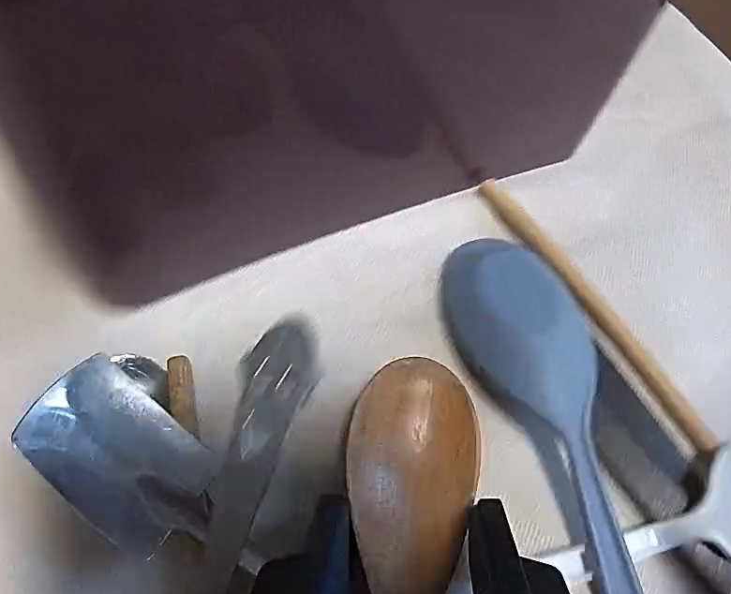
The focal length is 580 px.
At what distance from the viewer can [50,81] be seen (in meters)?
0.078

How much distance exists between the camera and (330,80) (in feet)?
0.354

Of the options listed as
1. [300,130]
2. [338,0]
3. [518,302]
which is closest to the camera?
[338,0]

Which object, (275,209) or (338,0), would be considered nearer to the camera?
(338,0)

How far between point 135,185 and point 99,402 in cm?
4.4

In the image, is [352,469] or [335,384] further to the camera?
[335,384]

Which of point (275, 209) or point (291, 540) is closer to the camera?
point (291, 540)

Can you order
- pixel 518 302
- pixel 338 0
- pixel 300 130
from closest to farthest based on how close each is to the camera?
pixel 338 0 → pixel 300 130 → pixel 518 302

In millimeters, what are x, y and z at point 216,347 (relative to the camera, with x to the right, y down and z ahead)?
(-35, 11, 133)

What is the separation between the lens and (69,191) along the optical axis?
100mm

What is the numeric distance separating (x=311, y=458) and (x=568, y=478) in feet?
0.192

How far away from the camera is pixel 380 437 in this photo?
10.8 centimetres

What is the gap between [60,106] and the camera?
0.270 ft

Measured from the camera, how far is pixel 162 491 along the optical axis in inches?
4.18

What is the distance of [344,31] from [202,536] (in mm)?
101

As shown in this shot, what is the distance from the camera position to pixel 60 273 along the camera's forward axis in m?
0.140

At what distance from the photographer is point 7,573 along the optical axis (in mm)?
100

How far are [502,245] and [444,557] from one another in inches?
3.24

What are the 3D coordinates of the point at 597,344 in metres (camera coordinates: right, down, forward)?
(0.059, 0.011, 0.138)

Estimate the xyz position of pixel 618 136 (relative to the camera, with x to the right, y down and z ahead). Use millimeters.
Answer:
(88, -59, 185)

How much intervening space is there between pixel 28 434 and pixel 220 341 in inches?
1.98

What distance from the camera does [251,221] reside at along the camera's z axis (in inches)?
5.24

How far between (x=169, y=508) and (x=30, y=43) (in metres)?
0.089
